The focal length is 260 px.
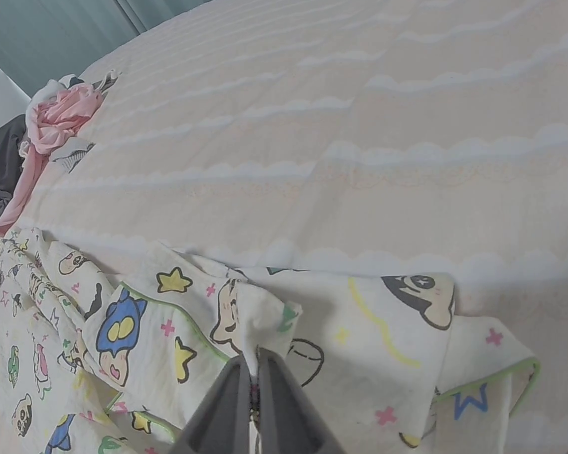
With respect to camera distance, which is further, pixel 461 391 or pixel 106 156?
pixel 106 156

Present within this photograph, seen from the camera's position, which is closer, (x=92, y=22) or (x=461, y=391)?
(x=461, y=391)

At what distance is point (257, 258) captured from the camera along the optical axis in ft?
0.531

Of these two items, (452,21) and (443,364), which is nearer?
(443,364)

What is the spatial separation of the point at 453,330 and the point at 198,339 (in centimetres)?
12.2

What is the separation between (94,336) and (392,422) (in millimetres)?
163

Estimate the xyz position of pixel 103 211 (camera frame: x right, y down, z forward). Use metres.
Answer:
(-0.201, -0.017, 0.247)

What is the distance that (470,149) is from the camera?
0.143 meters

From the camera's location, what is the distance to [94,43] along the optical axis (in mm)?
1160

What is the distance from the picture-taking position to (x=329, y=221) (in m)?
0.158

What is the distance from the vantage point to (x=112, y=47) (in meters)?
1.199

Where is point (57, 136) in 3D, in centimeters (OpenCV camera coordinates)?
(-48.3, -19.7, 40.8)

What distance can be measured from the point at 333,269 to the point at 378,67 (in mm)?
194

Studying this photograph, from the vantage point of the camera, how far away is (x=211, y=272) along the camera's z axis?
14.6cm

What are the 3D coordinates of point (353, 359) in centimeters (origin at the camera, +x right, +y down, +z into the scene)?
(2.9, 5.2, 9.6)

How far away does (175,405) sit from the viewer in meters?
0.103

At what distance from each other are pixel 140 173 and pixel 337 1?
43.2cm

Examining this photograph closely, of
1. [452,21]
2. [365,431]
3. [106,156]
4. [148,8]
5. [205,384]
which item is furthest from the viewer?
[148,8]

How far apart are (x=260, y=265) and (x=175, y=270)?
5.2 centimetres

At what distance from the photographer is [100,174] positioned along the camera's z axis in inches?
11.65

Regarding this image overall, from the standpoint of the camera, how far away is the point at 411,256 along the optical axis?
0.433 feet

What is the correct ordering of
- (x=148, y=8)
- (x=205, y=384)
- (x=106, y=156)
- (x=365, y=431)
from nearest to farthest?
(x=365, y=431)
(x=205, y=384)
(x=106, y=156)
(x=148, y=8)

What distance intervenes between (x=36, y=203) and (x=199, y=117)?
0.371 meters
